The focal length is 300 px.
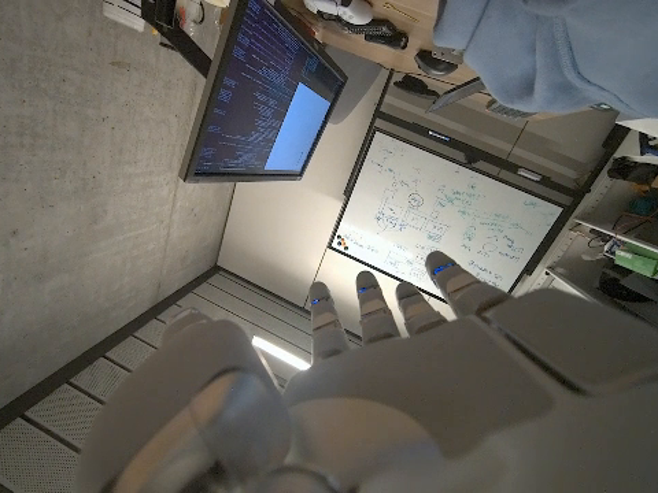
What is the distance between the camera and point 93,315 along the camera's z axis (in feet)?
4.685

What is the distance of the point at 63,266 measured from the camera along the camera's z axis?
3.788 feet

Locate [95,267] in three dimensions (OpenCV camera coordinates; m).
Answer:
(-1.103, 0.092, 1.330)

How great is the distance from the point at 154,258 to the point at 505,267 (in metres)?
2.168

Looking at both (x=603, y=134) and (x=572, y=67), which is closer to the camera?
(x=572, y=67)

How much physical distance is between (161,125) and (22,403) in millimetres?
1271

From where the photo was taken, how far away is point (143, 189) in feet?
4.808

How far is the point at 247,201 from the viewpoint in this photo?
2497 mm

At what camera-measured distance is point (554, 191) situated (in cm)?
189.1

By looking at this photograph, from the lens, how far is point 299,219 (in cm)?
245.0

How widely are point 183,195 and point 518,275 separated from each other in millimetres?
2137

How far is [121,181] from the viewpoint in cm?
130.8

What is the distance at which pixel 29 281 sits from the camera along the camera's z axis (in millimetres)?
1031

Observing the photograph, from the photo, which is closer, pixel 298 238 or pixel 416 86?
pixel 416 86

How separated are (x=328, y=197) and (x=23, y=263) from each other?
1.787 meters

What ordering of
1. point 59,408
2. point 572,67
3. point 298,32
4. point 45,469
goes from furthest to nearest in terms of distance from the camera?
point 59,408
point 45,469
point 298,32
point 572,67

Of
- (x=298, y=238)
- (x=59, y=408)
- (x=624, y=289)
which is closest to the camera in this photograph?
(x=59, y=408)

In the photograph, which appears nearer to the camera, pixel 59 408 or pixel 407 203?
pixel 59 408

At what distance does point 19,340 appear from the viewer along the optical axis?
106.3 centimetres

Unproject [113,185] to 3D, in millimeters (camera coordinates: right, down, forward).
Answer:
(-958, -247, 1273)

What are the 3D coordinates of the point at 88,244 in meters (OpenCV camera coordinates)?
(-1.063, -0.008, 1.247)

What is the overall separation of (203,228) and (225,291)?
1.681 feet

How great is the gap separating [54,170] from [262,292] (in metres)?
1.772
